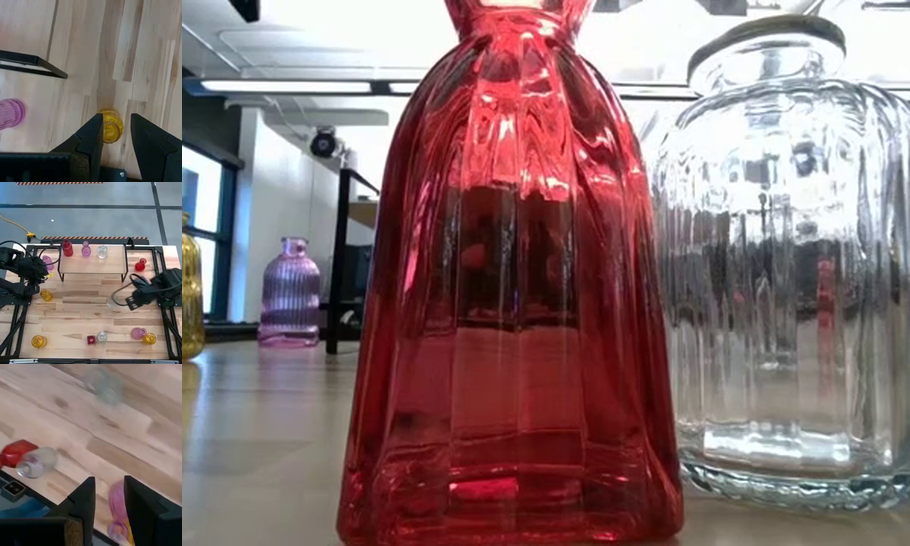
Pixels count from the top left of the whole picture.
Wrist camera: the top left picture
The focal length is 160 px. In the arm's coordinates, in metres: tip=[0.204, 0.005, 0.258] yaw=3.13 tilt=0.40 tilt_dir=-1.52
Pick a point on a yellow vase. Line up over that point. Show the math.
Yellow vase: at (110, 126)
Going straight down, the gripper lands at: (112, 106)
Error right in the image ~ -0.005 m
Error up in the image ~ -0.030 m
Image right, in the arm's axes = (cos(yaw), sin(yaw)) = (cos(3.13), sin(3.13)) = (-1.000, 0.012)
Image up, in the arm's axes = (-sin(yaw), cos(yaw)) = (-0.012, -1.000)
Move = error right * image right + error up * image up = -0.005 * (-1.000, 0.012) + (-0.030) * (-0.012, -1.000) = (0.005, 0.030) m
Target = tip + move = (0.204, 0.005) + (0.005, 0.030) = (0.209, 0.035) m
Length of the move = sqrt(0.005**2 + 0.030**2) = 0.030 m
Already lined up (within 0.02 m)? 0.030 >= 0.02, so no
